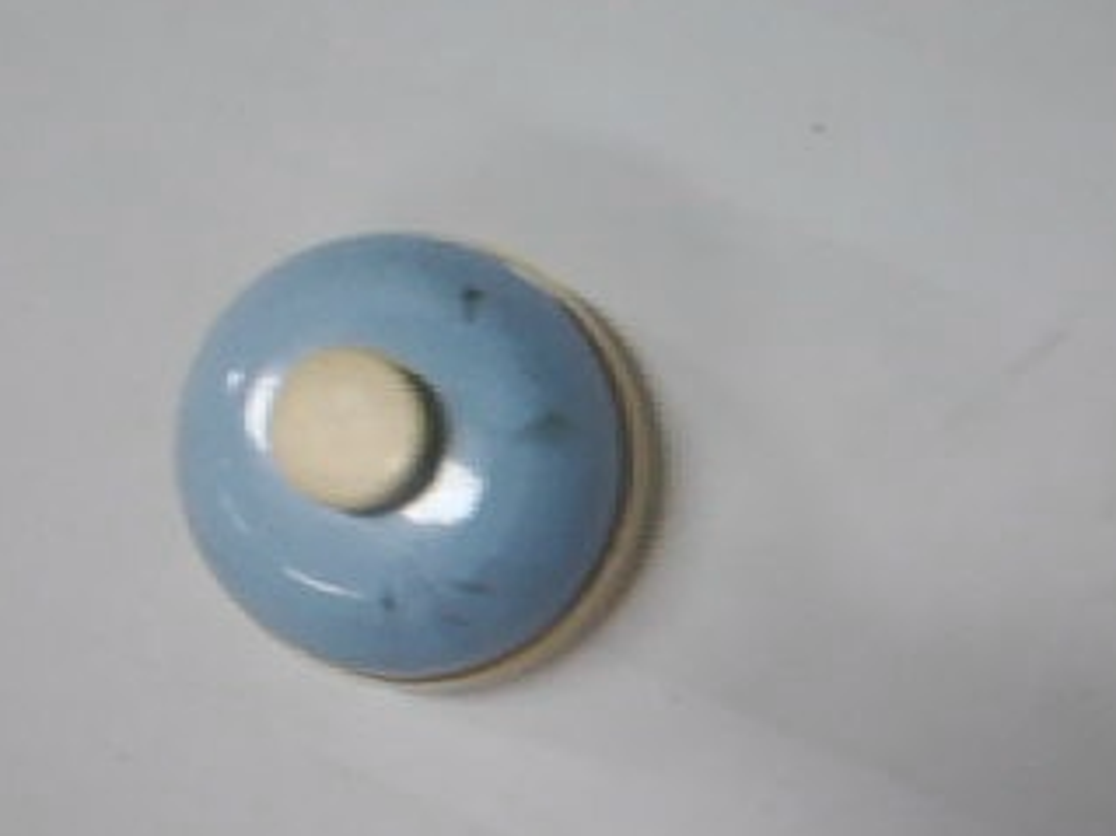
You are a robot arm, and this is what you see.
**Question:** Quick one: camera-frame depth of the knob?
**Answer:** Roughly 21.1 cm

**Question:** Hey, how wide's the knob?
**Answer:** Roughly 2.1 cm

